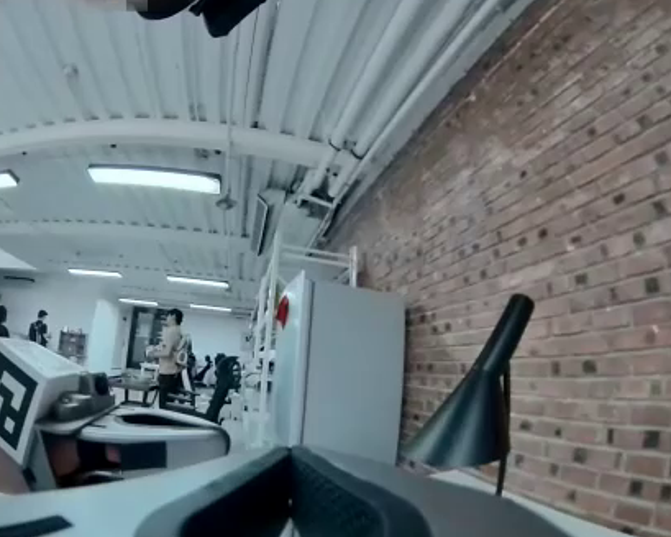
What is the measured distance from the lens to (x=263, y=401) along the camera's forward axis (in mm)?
1325

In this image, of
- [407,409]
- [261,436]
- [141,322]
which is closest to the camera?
[407,409]

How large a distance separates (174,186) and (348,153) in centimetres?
142.0

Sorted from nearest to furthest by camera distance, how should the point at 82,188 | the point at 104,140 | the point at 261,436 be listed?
the point at 261,436 → the point at 104,140 → the point at 82,188

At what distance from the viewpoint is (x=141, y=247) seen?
10.740 ft

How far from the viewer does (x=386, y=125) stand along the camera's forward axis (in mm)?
1471

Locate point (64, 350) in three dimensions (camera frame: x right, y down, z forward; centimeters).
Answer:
(-533.3, 135.8, 296.9)

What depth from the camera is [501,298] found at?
2.734 feet

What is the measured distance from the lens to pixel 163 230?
3.084 m

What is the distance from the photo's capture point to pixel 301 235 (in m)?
2.843

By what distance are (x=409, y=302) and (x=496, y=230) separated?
1.875ft

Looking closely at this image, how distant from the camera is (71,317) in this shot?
303.9cm

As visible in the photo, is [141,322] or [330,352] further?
[141,322]

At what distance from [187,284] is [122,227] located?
4.645 ft

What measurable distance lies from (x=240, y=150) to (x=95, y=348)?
459.4 centimetres

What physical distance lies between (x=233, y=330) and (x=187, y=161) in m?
2.816

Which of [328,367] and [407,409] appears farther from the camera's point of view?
[407,409]

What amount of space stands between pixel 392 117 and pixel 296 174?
1.252m

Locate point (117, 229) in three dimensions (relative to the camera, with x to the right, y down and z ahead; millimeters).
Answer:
(-3114, -736, 2831)

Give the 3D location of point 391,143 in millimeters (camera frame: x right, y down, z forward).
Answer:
(397, -867, 1706)

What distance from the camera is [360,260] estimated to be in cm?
197.4

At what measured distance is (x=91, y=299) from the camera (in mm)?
3277

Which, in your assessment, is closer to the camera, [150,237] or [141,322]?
[150,237]
